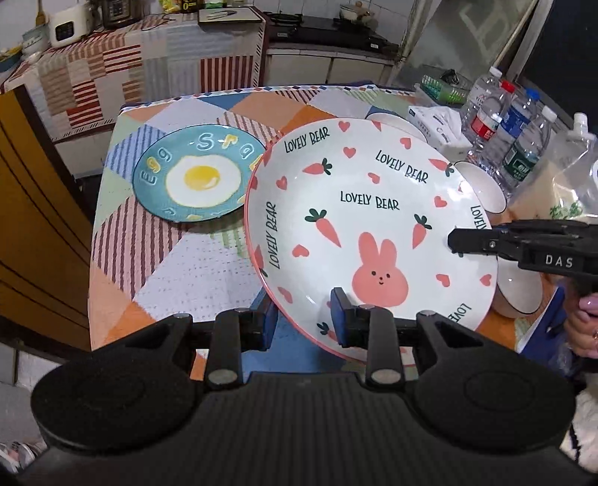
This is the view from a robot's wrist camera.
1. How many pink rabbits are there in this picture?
One
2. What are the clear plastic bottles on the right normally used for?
They are normally used for holding drinks or other liquids.
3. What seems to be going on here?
Someone appears to be handling a large decorated plate over a table with hand-held grippers.
4. Checking: how far is the egg plate at (187, 176) from my camera right now? Give it in inches. Use a full sentence.
In this image, the depth of the egg plate at (187, 176) is roughly 14.6 inches.
5. Depth to the worktop at (157, 262), please. Give it in inches. Use a full sentence.
In camera coordinates, the worktop at (157, 262) has a depth of 11.7 inches.
